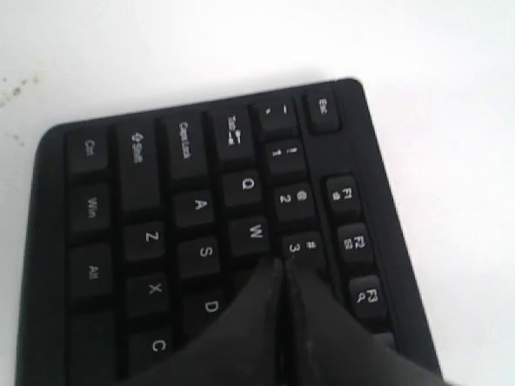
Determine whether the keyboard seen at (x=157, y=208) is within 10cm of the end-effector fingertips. yep
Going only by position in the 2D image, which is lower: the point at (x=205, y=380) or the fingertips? the point at (x=205, y=380)
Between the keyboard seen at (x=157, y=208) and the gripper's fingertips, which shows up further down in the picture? the gripper's fingertips
